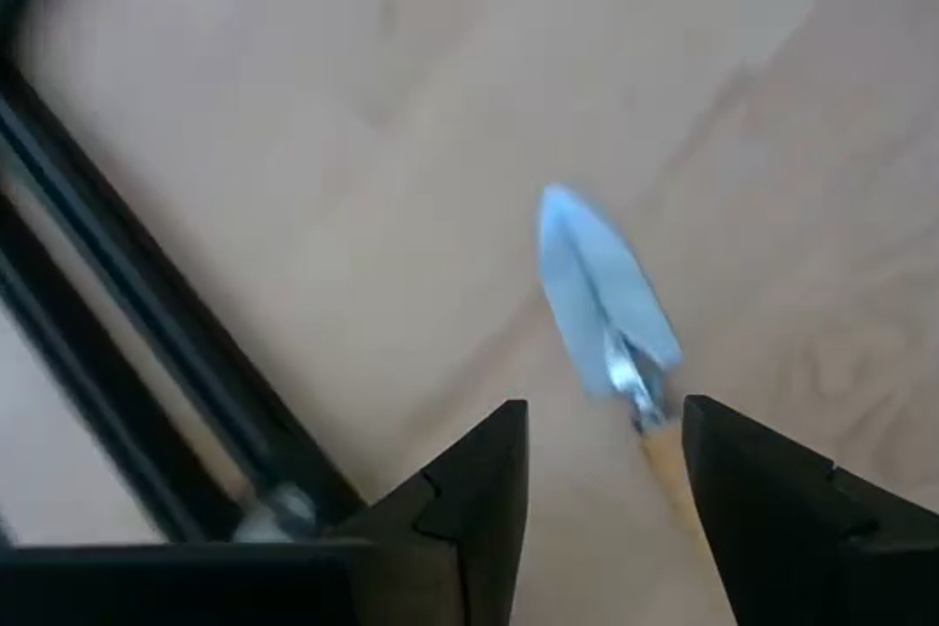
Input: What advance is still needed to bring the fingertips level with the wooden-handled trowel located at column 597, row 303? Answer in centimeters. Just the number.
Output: 8.4
